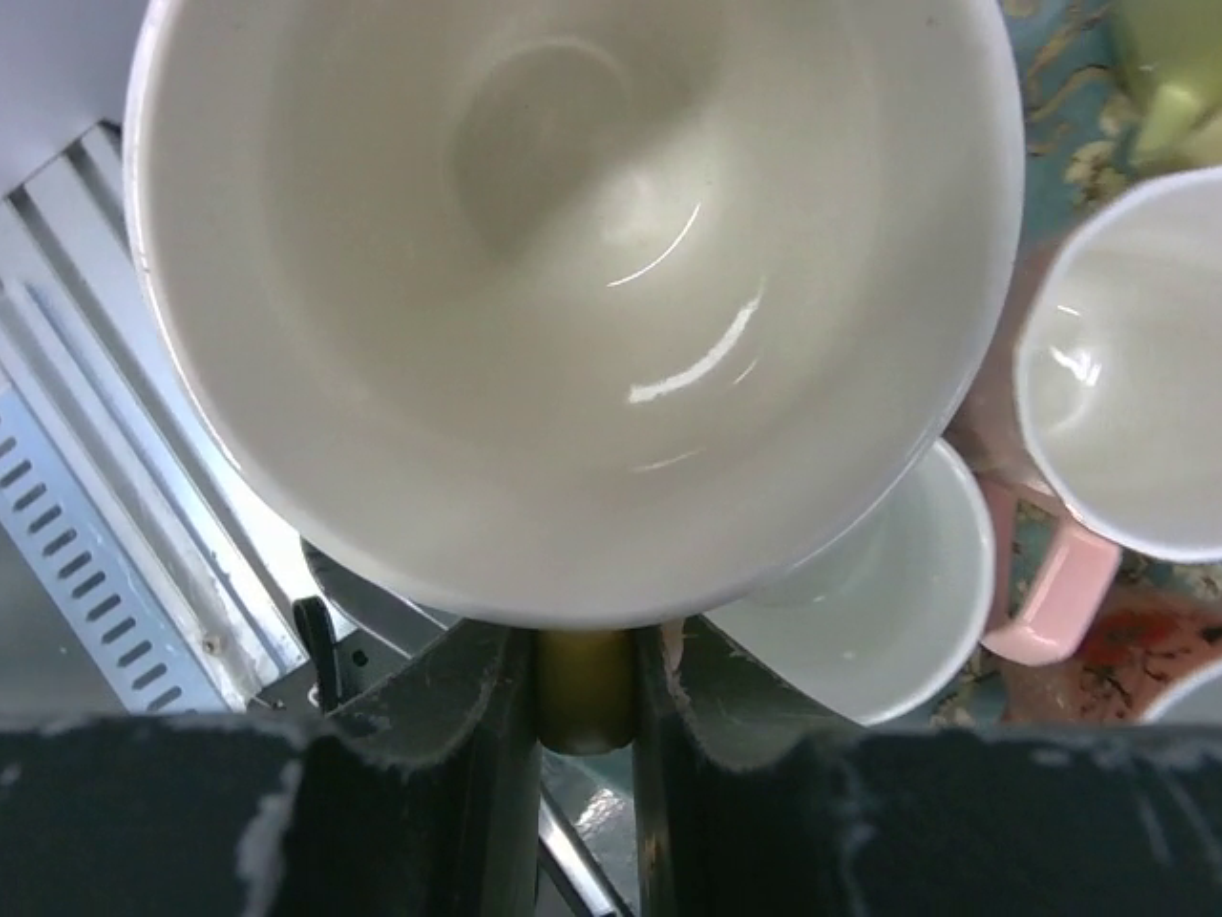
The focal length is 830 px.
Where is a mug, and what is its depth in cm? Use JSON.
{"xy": [577, 287], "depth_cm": 11.8}
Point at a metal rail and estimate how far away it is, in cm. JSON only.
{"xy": [63, 461], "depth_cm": 32.6}
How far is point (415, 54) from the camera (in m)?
0.100
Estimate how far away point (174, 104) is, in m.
0.075
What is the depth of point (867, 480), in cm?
8.4
